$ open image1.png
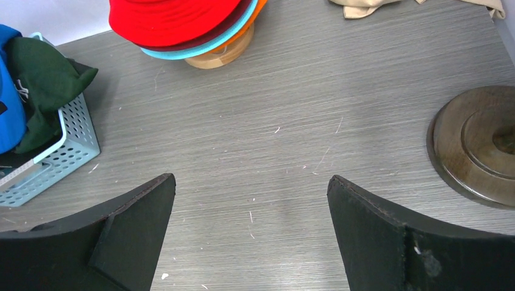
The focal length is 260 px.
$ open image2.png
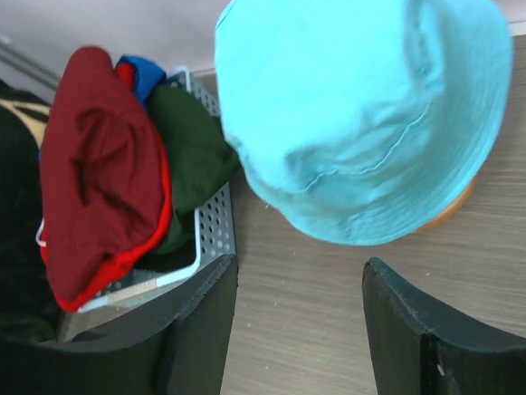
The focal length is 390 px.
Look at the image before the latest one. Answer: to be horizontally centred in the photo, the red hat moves right.
